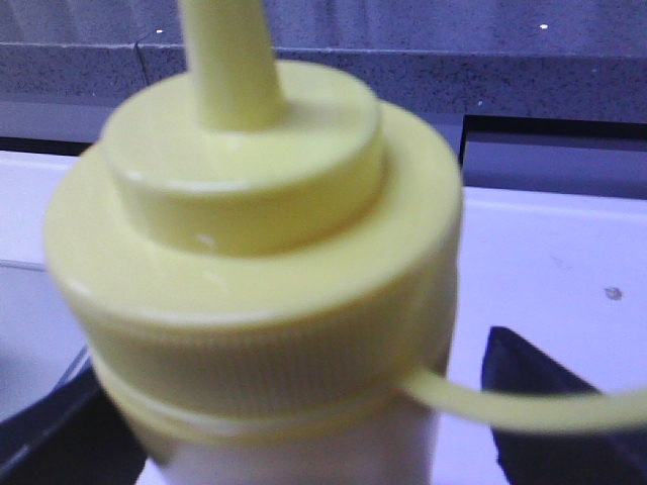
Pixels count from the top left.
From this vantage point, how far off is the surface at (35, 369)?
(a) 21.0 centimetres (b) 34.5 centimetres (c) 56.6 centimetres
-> (a) 21.0 centimetres
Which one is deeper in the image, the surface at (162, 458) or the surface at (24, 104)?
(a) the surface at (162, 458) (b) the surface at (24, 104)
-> (b) the surface at (24, 104)
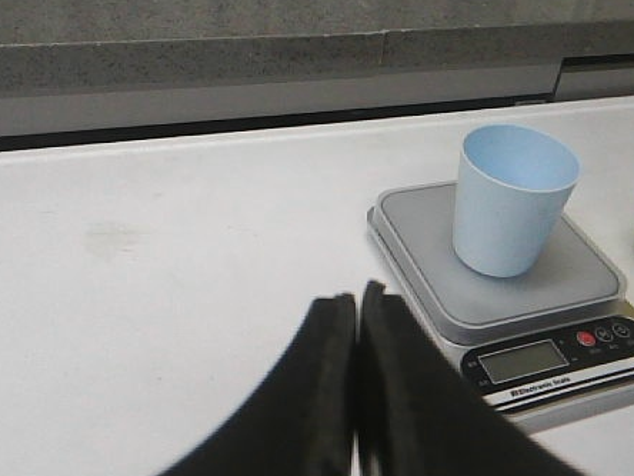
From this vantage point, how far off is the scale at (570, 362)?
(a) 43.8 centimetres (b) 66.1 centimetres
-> (a) 43.8 centimetres
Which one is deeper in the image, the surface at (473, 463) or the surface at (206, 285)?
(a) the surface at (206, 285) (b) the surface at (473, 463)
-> (a) the surface at (206, 285)
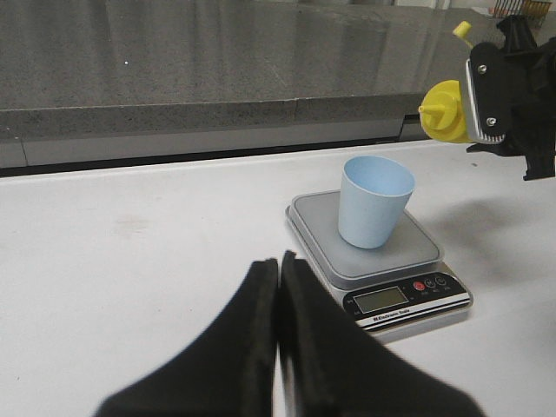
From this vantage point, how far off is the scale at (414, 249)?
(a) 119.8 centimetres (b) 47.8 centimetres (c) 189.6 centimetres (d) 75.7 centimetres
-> (b) 47.8 centimetres
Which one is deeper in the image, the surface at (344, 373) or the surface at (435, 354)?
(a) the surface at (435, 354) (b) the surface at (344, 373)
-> (a) the surface at (435, 354)
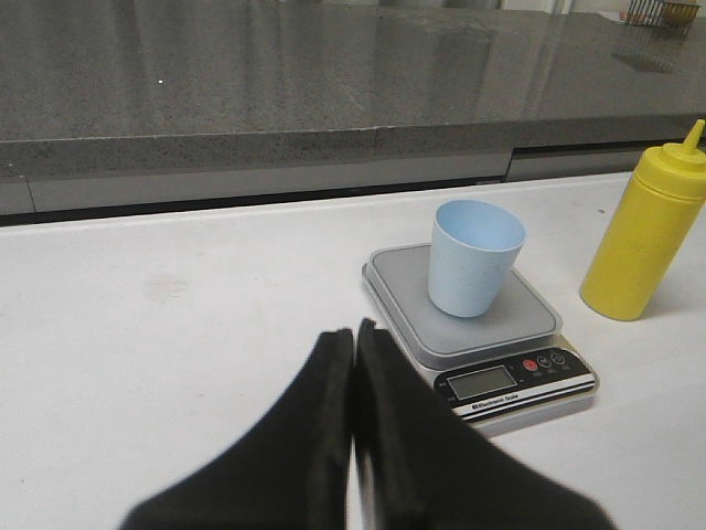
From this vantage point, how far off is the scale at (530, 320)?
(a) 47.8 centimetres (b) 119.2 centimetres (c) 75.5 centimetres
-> (a) 47.8 centimetres
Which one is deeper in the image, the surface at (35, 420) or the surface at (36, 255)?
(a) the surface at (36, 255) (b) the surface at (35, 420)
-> (a) the surface at (36, 255)
